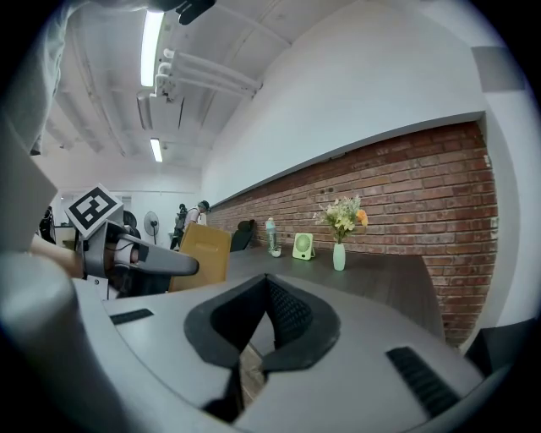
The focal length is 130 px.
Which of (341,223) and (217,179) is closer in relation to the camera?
(341,223)

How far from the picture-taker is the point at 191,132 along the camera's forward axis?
2543mm

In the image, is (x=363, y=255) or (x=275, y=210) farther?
(x=275, y=210)

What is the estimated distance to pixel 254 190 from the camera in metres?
1.715

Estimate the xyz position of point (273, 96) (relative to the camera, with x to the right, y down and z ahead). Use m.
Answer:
(0.036, -1.312, 1.146)

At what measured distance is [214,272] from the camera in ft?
0.603

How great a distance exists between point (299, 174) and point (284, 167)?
0.153m

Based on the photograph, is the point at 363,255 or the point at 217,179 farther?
the point at 217,179

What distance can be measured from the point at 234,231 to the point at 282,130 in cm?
179.5

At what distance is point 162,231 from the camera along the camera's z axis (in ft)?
11.218

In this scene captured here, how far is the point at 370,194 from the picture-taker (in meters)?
0.671

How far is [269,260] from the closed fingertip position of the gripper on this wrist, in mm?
740

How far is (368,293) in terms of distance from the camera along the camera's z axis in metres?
0.317

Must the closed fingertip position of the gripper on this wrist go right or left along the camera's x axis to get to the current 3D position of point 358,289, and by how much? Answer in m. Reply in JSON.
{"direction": "right", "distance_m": 0.316}

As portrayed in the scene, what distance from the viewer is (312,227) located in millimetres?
1022

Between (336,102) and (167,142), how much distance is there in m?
3.757

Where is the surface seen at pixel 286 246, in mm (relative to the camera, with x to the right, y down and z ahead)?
(153, 307, 1148)

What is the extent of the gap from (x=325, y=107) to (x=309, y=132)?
0.218 m

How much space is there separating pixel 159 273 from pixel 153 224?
472.7cm

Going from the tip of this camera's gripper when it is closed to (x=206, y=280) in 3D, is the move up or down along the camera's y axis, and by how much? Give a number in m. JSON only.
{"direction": "down", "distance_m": 0.051}

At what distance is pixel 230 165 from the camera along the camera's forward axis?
203.8 centimetres

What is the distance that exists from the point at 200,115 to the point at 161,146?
4.427 ft

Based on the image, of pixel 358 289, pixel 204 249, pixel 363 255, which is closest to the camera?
pixel 204 249

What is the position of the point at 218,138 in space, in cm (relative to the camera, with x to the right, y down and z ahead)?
(-126.8, -183.6, 274.7)

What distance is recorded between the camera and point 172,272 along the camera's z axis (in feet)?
0.416

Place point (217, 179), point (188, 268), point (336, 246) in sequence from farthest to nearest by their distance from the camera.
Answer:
point (217, 179)
point (336, 246)
point (188, 268)

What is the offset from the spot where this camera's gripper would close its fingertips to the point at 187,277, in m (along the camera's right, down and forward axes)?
(-0.115, 0.042, 0.050)
